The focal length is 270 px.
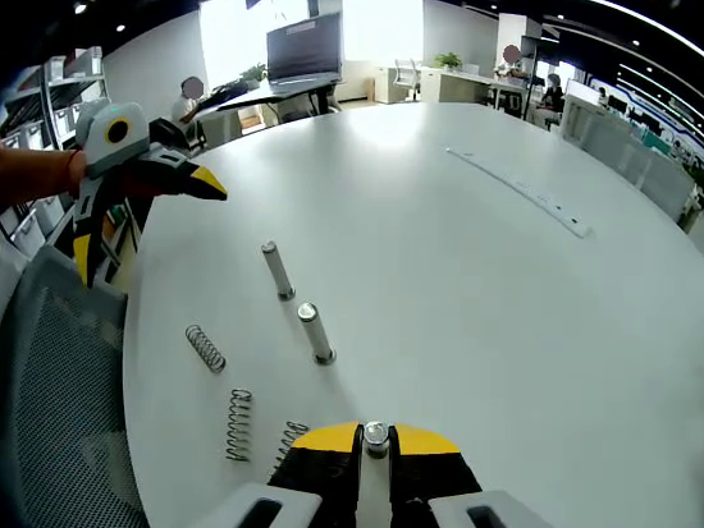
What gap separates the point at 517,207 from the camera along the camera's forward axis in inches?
12.86

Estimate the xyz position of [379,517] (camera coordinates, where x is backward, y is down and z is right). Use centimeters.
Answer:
(-10.9, 15.0, 1.4)

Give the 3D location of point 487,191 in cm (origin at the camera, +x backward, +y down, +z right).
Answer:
(-35.8, -11.3, 19.6)

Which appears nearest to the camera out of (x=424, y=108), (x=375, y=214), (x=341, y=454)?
(x=341, y=454)

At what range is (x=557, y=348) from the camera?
0.176 meters

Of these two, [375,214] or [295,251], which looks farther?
[375,214]

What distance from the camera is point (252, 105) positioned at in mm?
652

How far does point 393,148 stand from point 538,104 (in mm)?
4269

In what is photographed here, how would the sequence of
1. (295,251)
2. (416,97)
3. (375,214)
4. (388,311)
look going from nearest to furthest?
(388,311) → (295,251) → (375,214) → (416,97)

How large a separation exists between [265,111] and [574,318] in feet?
12.320

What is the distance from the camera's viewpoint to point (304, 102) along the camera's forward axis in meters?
2.227

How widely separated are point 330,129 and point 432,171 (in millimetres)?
321

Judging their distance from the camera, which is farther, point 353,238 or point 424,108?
point 424,108

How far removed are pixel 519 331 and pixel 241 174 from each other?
1.608ft

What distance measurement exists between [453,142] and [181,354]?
0.588m

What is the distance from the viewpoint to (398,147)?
1.592ft

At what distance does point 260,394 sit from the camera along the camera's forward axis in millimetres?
175

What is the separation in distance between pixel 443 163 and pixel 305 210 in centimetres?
25.6

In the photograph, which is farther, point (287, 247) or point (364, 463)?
point (287, 247)

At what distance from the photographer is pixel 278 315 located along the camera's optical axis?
22.6cm

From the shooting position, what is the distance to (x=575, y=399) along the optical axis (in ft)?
0.462

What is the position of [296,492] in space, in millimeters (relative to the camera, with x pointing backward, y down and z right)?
(-53, 61, -16)

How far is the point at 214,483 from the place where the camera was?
124 mm
